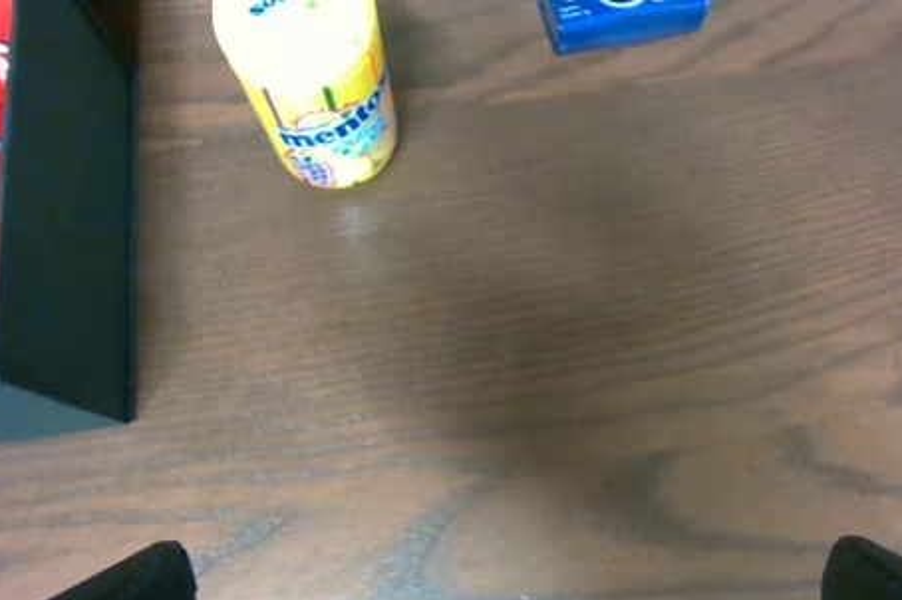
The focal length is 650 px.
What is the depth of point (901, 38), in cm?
33.1
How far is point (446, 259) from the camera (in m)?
0.291
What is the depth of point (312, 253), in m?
0.290
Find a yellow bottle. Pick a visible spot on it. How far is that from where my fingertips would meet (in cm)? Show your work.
Where the fingertips would meet: pixel (497, 591), depth ≈ 9.5 cm
Yellow bottle: pixel (302, 52), depth ≈ 21.9 cm
Forward = object depth − fingertip depth = 21.9 − 9.5 = 12.4 cm
Right of the fingertips ≈ -6.7 cm
Down from the fingertips ≈ -13.8 cm
Distance = √(forward² + right² + down²) = √(12.4² + (-6.7)² + (-13.8)²) = 19.7 cm
